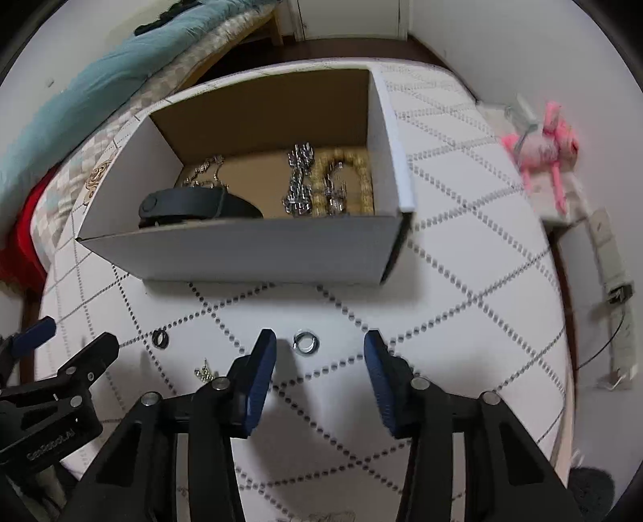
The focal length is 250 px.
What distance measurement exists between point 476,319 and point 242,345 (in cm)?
13.6

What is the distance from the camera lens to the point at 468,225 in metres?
0.143

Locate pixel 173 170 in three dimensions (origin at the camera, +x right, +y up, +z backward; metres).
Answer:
(-0.129, 0.091, -0.179)

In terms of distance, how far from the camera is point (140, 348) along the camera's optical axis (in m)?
0.137

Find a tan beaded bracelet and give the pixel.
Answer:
[361,180]

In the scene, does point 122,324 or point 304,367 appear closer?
point 304,367

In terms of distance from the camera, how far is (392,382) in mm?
78

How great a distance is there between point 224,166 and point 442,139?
0.623 feet

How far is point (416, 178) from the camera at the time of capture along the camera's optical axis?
0.528 feet

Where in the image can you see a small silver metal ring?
(306, 342)

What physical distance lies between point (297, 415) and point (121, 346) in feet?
0.471

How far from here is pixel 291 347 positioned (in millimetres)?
129

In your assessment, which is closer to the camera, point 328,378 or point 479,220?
point 328,378

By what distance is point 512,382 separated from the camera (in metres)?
0.103

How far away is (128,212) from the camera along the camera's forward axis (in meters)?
0.134

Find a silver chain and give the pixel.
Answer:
(297,184)

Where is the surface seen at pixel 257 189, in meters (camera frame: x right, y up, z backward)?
(-0.045, 0.060, -0.169)

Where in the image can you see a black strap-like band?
(193, 204)

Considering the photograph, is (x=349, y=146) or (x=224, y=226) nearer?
(x=224, y=226)

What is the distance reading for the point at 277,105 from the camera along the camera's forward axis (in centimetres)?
14.3

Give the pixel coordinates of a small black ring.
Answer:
(160,340)

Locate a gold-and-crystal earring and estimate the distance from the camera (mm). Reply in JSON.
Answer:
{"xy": [205, 372], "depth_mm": 128}

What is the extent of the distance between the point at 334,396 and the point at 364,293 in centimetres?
5.9
